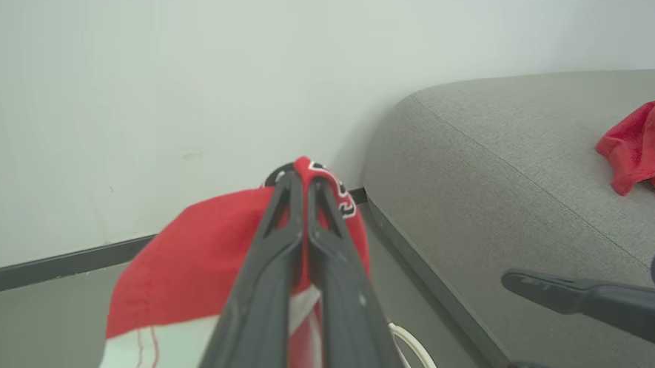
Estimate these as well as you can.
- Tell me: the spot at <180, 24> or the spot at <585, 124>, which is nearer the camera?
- The spot at <180, 24>.
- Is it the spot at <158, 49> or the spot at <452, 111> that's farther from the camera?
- The spot at <452, 111>.
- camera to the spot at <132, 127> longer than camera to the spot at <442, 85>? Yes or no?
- No.
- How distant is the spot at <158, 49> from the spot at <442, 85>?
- 48.8 cm.
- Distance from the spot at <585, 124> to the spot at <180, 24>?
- 59.1 cm.
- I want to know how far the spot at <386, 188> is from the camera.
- 65.9 cm.
